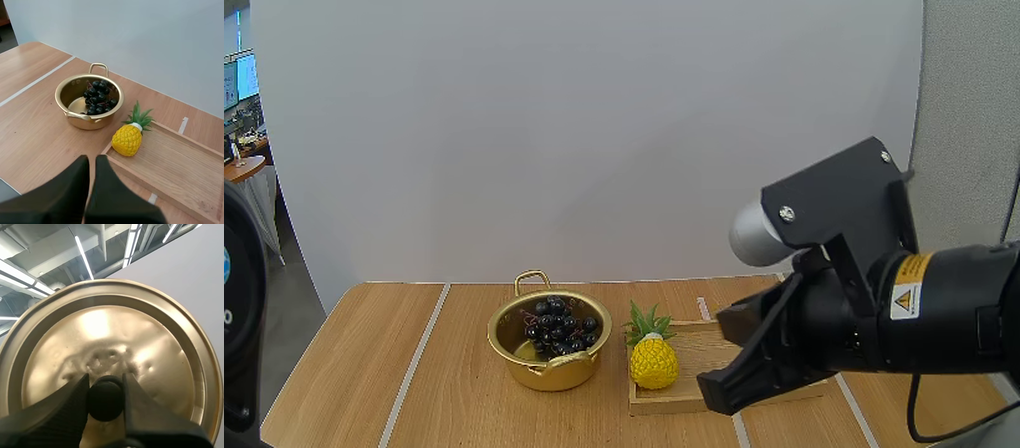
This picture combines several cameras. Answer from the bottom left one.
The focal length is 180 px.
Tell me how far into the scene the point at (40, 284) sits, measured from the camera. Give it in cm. 297.3 centimetres
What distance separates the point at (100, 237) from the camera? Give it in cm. 268.9 centimetres
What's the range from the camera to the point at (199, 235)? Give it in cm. 34.4 centimetres
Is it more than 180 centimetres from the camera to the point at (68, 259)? Yes
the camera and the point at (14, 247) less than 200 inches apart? Yes
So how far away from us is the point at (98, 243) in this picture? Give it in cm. 280.3 centimetres
